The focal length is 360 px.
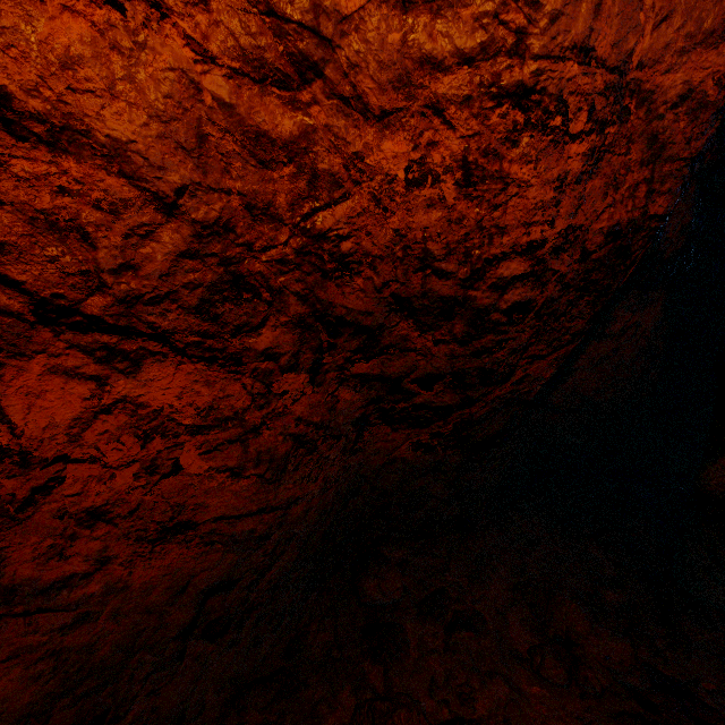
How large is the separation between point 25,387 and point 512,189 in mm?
1822

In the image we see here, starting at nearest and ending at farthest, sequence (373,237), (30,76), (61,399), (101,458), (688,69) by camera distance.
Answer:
1. (30,76)
2. (61,399)
3. (101,458)
4. (373,237)
5. (688,69)

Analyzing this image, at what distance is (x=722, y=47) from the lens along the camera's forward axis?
4.96 ft

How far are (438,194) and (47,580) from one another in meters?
1.91

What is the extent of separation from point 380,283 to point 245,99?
782 mm

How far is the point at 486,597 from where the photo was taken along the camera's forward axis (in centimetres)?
197

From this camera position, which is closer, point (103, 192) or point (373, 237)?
point (103, 192)

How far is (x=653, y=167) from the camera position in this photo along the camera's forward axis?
5.59 ft

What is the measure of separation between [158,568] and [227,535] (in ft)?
0.84

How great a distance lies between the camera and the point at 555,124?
1.39 m

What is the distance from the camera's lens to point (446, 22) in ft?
4.03

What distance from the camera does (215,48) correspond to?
107 cm

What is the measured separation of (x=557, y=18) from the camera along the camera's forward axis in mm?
1250

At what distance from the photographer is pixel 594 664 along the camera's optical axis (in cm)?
160

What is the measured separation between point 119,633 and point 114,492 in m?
0.53

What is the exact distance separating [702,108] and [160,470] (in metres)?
2.72

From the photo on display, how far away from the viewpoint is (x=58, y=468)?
115cm

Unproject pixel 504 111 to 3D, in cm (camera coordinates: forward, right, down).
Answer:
(134, 53, -93)

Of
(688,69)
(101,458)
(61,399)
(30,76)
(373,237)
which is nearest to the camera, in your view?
(30,76)

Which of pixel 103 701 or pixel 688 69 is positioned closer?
pixel 103 701

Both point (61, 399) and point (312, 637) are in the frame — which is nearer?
point (61, 399)

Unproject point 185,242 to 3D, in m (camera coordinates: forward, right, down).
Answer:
(1.18, -0.58, -0.39)

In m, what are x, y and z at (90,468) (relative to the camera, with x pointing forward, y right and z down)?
(1.20, -0.90, 0.35)
